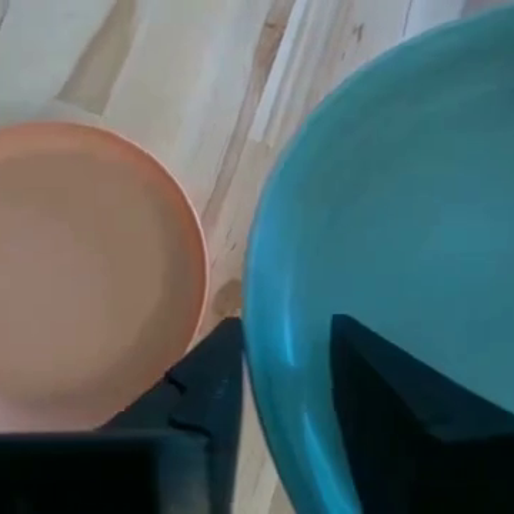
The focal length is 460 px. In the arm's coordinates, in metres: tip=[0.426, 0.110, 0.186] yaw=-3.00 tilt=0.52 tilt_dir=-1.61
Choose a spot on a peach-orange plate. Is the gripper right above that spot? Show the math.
Peach-orange plate: at (43, 259)
Going straight down, the gripper lands at: (291, 337)
Offset right in the image ~ -0.119 m
Offset up in the image ~ 0.045 m
Image right, in the arm's axes = (cos(yaw), sin(yaw)) = (cos(-3.00), sin(-3.00)) = (-0.990, -0.141)
Image up, in the arm's axes = (-sin(yaw), cos(yaw)) = (0.141, -0.990)
Move = offset right * image right + offset up * image up = -0.119 * (-0.990, -0.141) + 0.045 * (0.141, -0.990) = (0.124, -0.028) m
New position = tip + move = (0.426, 0.110) + (0.124, -0.028) = (0.550, 0.082) m
Length of the move = sqrt(0.124**2 + (-0.028)**2) = 0.127 m
Lined up (within 0.02 m)? 0.127 >= 0.02, so no
